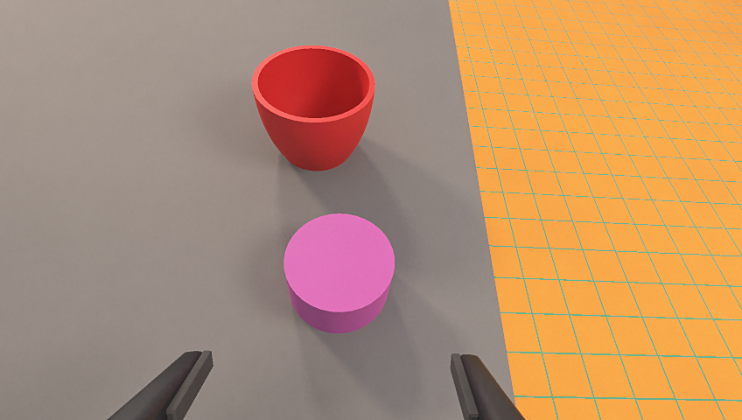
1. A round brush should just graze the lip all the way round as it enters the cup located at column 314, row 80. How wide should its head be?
50 mm
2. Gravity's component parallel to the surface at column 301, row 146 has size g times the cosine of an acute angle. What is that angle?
9°
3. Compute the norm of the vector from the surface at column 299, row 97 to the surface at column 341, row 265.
106 mm
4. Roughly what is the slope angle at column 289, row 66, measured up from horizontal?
87°
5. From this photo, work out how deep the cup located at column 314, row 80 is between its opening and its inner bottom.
36 mm
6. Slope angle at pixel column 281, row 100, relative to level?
77°
